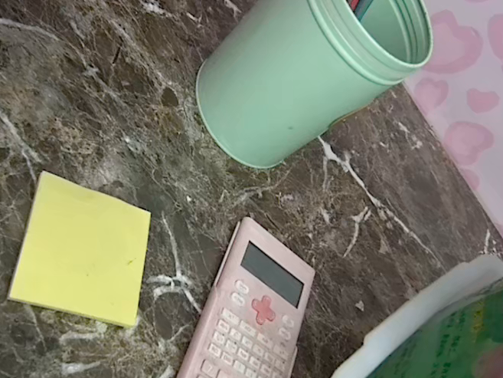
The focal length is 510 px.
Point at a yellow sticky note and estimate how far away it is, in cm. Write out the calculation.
Position in the image: (82, 254)
Edges: (70, 312), (100, 192)
Size in pixels = √((100 − 70)² + (312 − 192)²) = 124 px
Physical size ≈ 7.4 cm
Depth = focal length × physical size / size in pixels = 510 × 7.4 / 124 = 30.4 cm
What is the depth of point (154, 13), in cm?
42.7
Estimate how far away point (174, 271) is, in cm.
36.1
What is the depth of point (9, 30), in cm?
34.4
